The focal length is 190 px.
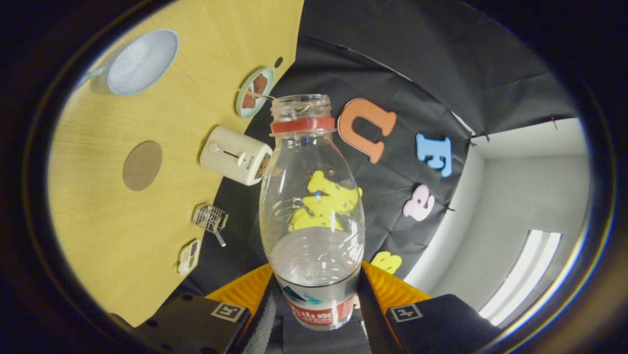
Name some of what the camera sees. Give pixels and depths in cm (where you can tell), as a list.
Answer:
- yellow table (97, 229)
- small flat tray (189, 256): 52.4 cm
- little wire rack (211, 218)
- round brown coaster (142, 165)
- cream toaster (236, 155): 45.7 cm
- clear plastic bottle (313, 206)

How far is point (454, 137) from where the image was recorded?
1153 millimetres

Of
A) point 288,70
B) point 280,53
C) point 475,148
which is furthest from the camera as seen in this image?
point 475,148

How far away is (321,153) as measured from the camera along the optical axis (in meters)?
0.091

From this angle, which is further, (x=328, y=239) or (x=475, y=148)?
(x=475, y=148)

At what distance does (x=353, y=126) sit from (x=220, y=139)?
0.678m

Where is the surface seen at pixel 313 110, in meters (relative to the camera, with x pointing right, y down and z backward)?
(0.000, -0.037, -0.087)

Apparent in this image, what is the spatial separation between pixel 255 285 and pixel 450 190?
155.8 centimetres

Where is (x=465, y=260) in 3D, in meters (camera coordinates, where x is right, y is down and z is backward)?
(1.431, 0.866, -1.132)

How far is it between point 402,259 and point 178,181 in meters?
1.411

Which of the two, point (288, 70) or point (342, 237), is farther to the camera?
point (288, 70)

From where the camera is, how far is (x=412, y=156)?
41.80 inches

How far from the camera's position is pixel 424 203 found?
112.4 cm

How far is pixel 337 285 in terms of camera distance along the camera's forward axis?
9.3cm

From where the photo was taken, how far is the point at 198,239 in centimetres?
61.8

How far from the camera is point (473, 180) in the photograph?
1.310 m

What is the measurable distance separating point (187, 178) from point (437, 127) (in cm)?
146.0

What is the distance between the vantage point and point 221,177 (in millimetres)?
700
